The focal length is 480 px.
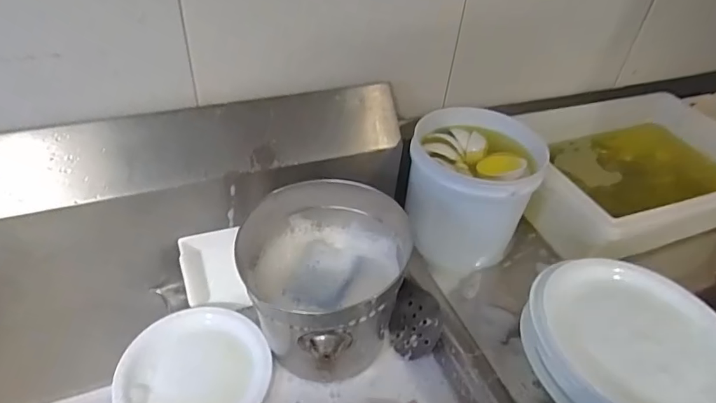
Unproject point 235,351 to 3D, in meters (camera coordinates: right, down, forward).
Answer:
(-0.163, 0.200, 0.633)

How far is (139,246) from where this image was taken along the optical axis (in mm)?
701

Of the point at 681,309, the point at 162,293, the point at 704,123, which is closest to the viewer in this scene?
the point at 681,309

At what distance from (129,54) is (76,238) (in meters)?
0.258

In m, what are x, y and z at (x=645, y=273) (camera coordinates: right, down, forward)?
(0.379, 0.095, 0.627)

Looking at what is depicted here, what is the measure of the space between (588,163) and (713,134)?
9.93 inches

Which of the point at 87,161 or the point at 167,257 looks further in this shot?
the point at 167,257

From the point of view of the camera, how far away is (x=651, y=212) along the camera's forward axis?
67.1 centimetres

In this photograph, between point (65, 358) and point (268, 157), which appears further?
point (65, 358)

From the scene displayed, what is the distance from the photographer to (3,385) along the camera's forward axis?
75.2 cm

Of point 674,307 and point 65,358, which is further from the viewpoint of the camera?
point 65,358

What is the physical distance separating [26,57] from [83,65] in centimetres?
5.7

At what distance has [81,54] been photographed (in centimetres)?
57.0

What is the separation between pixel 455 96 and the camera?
81.7 cm

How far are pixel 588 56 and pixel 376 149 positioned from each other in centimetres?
50.6

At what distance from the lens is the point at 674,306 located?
58.2 centimetres

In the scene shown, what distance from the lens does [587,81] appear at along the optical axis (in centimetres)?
95.7

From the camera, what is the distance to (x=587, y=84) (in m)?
0.958

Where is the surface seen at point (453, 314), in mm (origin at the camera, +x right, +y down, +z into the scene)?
(131, 155, 653)

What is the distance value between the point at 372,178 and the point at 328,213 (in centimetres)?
9.7

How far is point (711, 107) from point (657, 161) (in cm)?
25.4

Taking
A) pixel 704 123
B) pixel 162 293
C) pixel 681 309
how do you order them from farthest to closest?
pixel 704 123
pixel 162 293
pixel 681 309

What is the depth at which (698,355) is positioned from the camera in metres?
0.533
